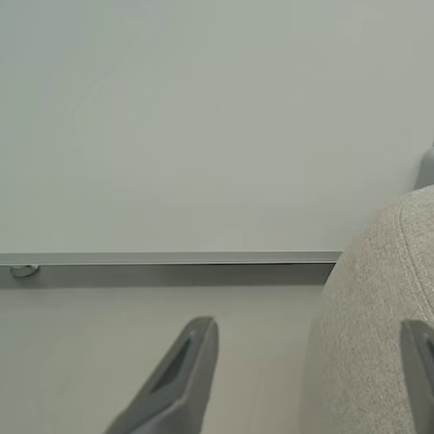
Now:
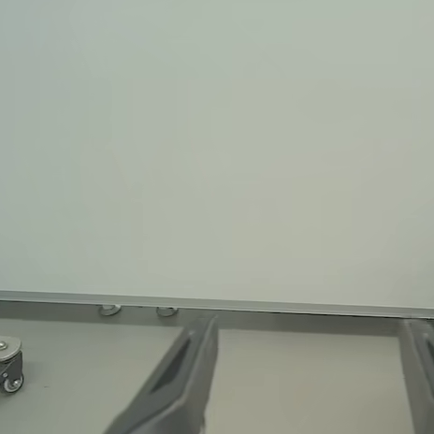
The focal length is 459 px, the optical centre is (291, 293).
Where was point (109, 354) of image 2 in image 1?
out of view
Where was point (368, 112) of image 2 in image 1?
[231, 6]
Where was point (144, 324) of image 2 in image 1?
out of view
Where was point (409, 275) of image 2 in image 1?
[300, 214]
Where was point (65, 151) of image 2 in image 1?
out of view
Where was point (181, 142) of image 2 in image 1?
out of view
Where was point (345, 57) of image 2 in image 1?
out of view
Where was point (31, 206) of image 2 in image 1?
out of view
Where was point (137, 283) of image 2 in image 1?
out of view
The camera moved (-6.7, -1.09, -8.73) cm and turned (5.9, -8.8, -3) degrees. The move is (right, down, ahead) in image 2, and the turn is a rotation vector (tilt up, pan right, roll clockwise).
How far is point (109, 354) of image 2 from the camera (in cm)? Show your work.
Match in image 1: out of view, so can't triangulate
Depth by eye ≈ 74.4 cm
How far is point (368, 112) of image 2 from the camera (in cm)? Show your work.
Match in image 1: (231, 6)
Lens distortion: small
Corrected for the turn = (231, 6) rotated by (-5.9, 8.8, 3) degrees = (316, 69)
Disparity in x = 316 - 368 = -52 px
Pixels from centre = 316 - 291 = 25 px
Depth = (focal length · move right - pixels from centre · move ahead) / disparity = (459 · (-6.7) - 25 · (-8.73)) / (-52) = (-3075.3 - (-218.25)) / (-52) = -2857.05 / (-52) = 54.9 cm
